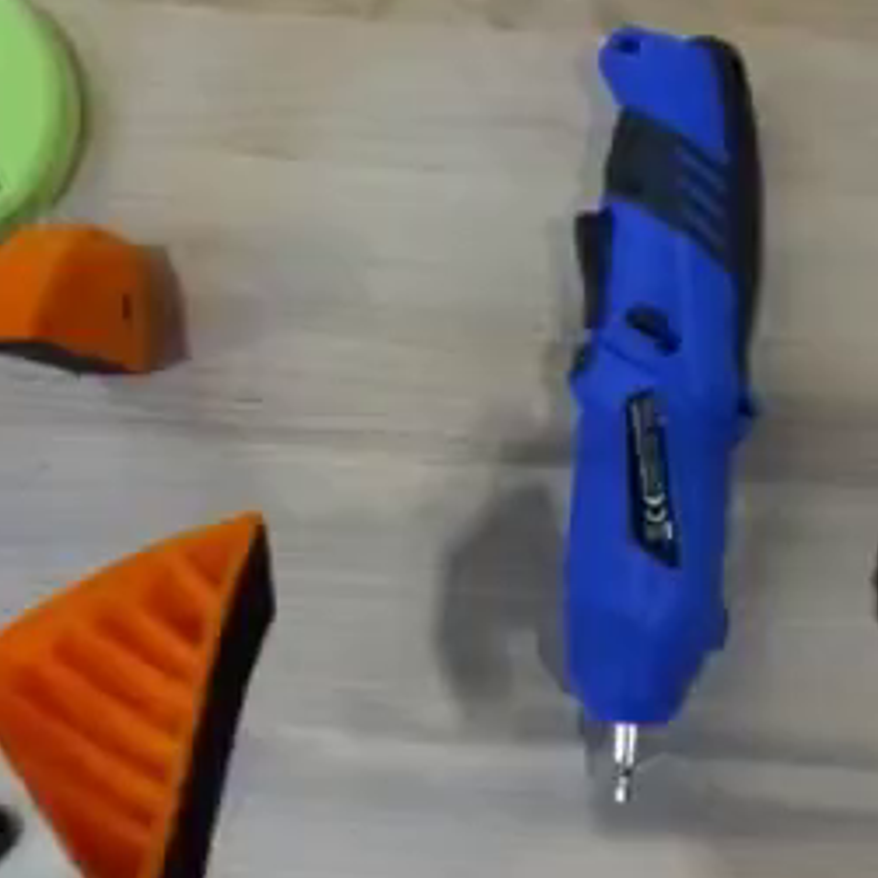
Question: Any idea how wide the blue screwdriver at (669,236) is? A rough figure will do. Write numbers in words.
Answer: fifty millimetres

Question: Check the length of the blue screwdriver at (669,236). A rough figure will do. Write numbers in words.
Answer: one hundred ninety-eight millimetres

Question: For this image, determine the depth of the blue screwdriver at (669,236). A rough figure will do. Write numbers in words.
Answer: three hundred sixty-five millimetres

